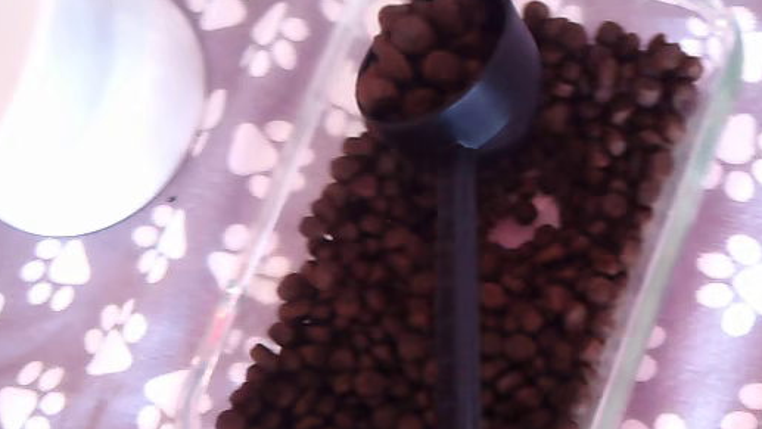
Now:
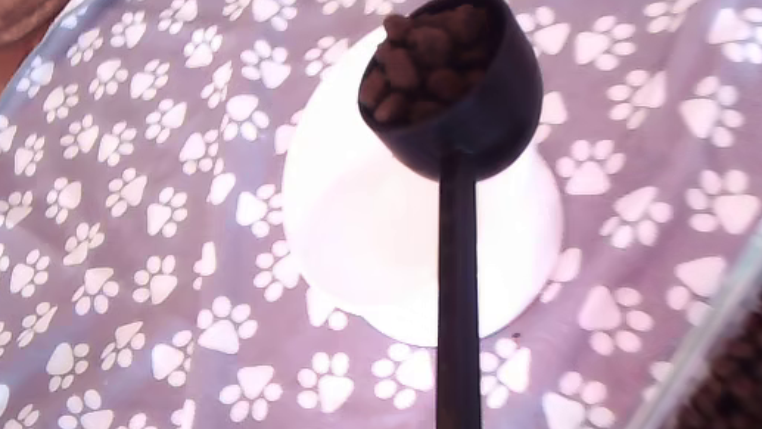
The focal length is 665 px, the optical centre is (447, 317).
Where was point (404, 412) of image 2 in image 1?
[64, 312]
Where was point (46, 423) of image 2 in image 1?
out of view
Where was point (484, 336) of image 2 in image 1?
[138, 210]
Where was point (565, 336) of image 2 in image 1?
[217, 186]
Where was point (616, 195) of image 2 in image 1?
[252, 21]
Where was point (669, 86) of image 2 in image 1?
out of view
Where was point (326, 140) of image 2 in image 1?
out of view
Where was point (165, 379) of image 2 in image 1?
out of view
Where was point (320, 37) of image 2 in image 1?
out of view
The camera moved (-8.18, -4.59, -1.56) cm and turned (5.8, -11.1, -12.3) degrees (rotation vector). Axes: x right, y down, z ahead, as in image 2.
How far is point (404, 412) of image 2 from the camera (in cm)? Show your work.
Same point in image 1: (64, 312)
Lens distortion: small
Corrected for the turn = (64, 312) rotated by (-5.8, 11.1, 12.3) degrees = (222, 315)
Disparity in x = 222 - 404 = -182 px
Pixels from centre = 222 - 447 = -225 px
Depth = (focal length · move right - pixels from centre · move ahead) / disparity = (665 · (-8.18) - (-225) · (-1.56)) / (-182) = (-5439.7 - 351) / (-182) = -5790.7 / (-182) = 31.8 cm
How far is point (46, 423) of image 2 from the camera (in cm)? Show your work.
Same point in image 1: out of view, so can't triangulate
Depth by eye ≈ 38.9 cm
